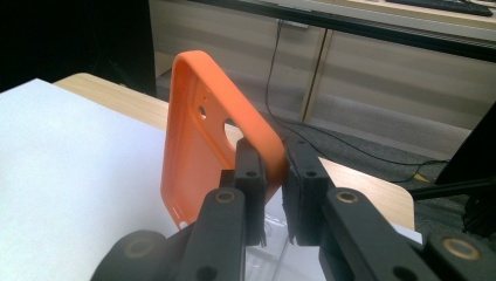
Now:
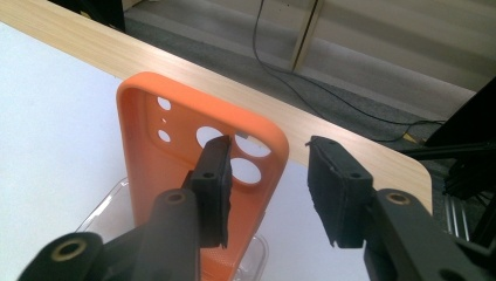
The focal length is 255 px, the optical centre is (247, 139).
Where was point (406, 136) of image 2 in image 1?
[417, 176]
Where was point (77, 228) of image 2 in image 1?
[168, 233]
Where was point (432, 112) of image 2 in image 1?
[439, 152]
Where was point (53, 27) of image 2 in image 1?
[128, 104]
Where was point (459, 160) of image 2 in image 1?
[471, 197]
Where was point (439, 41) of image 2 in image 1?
[430, 89]
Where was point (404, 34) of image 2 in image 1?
[398, 85]
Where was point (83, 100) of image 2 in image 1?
[159, 153]
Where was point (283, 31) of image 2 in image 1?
[291, 88]
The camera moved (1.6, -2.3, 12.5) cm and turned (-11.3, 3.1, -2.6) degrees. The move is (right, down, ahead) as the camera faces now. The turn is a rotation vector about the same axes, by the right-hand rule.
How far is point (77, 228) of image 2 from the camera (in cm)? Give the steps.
Match in image 1: (168, 233)
Lens distortion: small
Corrected for the turn = (168, 233) rotated by (11.3, -3.1, 2.6) degrees = (154, 176)
Shift in x = 154 - 77 = 77 px
Pixels from centre = 154 - 247 = -93 px
Depth = (focal length * move right - pixels from centre * move ahead) / shift = (255 * 1.6 - (-93) * 12.5) / 77 = (408 - (-1162.5)) / 77 = 1570.5 / 77 = 20.4 cm
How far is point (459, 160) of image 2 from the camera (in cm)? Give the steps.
Match in image 1: (471, 197)
Lens distortion: small
Corrected for the turn = (471, 197) rotated by (11.3, -3.1, 2.6) degrees = (441, 153)
Shift in x = 441 - 459 = -18 px
Pixels from centre = 441 - 247 = 194 px
Depth = (focal length * move right - pixels from centre * move ahead) / shift = (255 * 1.6 - 194 * 12.5) / (-18) = (408 - 2425) / (-18) = -2017 / (-18) = 112.1 cm
